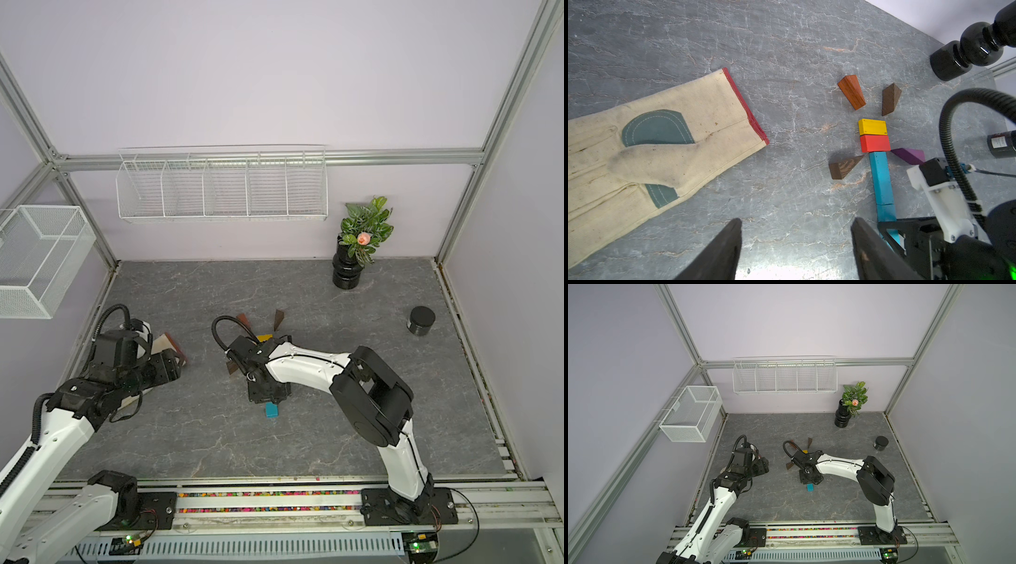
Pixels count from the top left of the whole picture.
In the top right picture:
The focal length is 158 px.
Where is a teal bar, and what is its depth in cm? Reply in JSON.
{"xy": [882, 179], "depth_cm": 29.3}
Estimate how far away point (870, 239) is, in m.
0.075
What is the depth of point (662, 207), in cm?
18.6
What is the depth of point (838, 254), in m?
0.251
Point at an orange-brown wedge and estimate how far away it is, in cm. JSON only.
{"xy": [851, 92], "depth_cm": 30.9}
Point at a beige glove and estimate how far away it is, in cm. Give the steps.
Pixel: (665, 150)
Edges: (611, 108), (670, 207)
Apparent size = √((670 - 611)² + (207 - 108)²) = 115 px
Actual size ≈ 13.5 cm
Distance = focal length × actual size / apparent size = 158 × 13.5 / 115 = 18.5 cm
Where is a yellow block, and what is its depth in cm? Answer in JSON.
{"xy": [872, 126], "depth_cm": 31.4}
